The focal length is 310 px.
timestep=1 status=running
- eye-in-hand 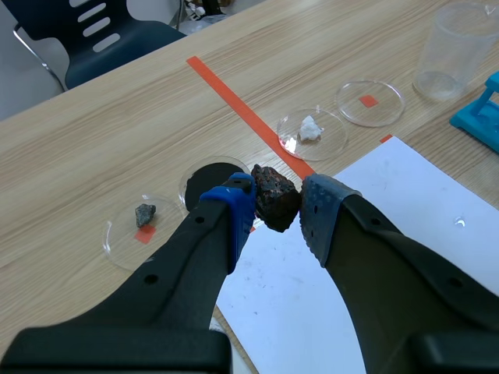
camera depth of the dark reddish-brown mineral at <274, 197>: 147 mm
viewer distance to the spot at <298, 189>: 362 mm
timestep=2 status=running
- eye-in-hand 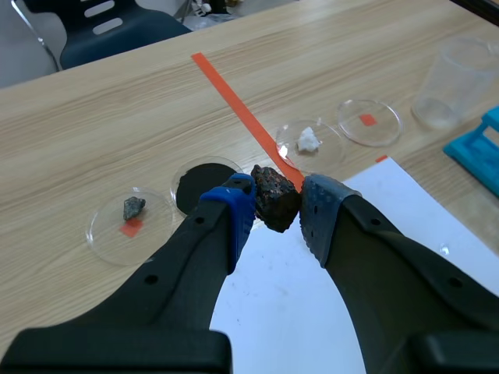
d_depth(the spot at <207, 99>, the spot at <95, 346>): 404 mm
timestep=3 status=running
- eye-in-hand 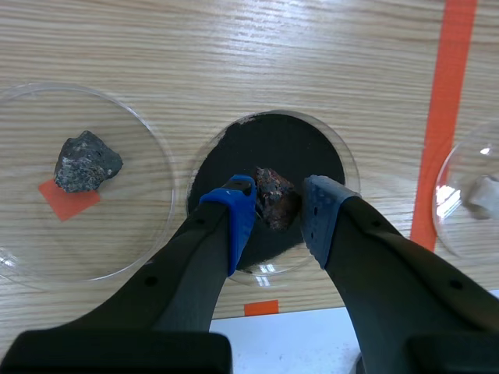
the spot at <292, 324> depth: 183 mm
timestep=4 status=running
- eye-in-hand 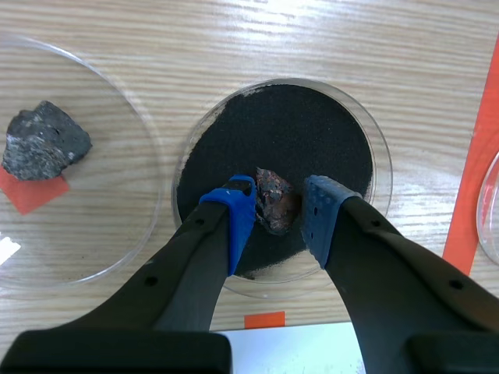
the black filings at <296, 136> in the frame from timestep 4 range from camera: 128 mm
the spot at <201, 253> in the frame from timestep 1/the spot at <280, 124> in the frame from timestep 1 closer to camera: The spot at <201, 253> in the frame from timestep 1
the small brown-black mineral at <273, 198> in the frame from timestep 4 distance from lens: 145 mm
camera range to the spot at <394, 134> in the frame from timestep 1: 396 mm
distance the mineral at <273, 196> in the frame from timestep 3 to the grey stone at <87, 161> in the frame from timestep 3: 81 mm
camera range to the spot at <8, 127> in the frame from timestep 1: 467 mm
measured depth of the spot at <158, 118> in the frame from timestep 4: 118 mm
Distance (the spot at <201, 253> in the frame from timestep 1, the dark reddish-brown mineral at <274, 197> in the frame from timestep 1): 63 mm
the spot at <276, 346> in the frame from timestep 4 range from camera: 154 mm
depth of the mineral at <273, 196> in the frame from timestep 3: 147 mm
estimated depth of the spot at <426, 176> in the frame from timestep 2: 386 mm
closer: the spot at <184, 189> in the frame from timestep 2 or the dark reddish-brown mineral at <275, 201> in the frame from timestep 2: The dark reddish-brown mineral at <275, 201> in the frame from timestep 2
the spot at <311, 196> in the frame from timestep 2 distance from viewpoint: 139 mm
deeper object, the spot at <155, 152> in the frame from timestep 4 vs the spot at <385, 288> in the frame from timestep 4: The spot at <155, 152> in the frame from timestep 4
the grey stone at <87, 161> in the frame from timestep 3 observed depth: 123 mm
